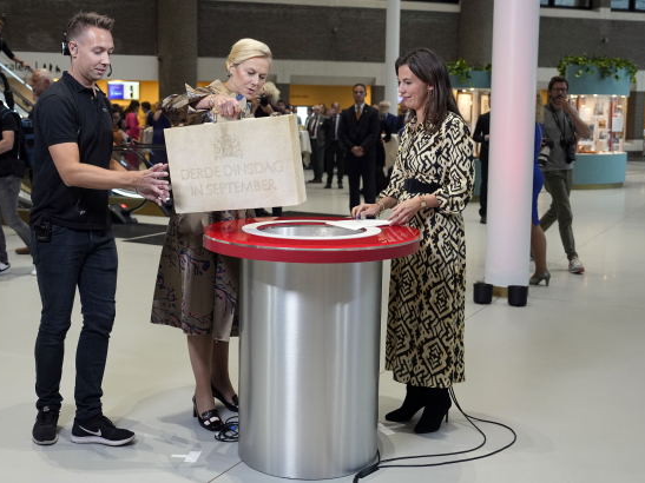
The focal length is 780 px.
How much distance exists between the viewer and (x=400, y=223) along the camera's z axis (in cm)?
300

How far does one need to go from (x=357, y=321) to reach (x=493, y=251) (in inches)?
122

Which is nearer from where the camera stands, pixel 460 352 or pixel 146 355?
pixel 460 352

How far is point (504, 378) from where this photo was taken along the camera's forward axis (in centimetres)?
394

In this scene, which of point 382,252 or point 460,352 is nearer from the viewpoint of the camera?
point 382,252

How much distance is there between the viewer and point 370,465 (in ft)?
9.32

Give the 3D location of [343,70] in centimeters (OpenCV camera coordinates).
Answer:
(63, -513, 2331)

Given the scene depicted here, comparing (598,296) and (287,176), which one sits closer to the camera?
(287,176)

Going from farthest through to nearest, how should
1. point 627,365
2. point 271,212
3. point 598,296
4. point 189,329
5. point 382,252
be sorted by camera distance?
point 271,212, point 598,296, point 627,365, point 189,329, point 382,252

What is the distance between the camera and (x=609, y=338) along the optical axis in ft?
15.4

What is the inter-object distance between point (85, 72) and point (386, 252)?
50.0 inches

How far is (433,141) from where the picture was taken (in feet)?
10.2

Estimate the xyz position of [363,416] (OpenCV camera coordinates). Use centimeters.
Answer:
(15, 62, 278)

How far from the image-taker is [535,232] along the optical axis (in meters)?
6.07

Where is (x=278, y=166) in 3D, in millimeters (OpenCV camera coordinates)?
(-150, -257, 2675)

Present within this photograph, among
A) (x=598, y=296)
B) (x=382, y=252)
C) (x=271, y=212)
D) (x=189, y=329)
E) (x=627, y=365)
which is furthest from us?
(x=271, y=212)

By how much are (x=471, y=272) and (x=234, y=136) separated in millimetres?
4276

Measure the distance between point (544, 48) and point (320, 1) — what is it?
7.22 meters

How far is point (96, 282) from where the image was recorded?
2.98m

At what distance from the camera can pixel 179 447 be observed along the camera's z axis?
3.04 m

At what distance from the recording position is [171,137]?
2689 mm

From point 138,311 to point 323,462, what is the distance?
282cm

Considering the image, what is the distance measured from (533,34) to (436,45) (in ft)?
63.2
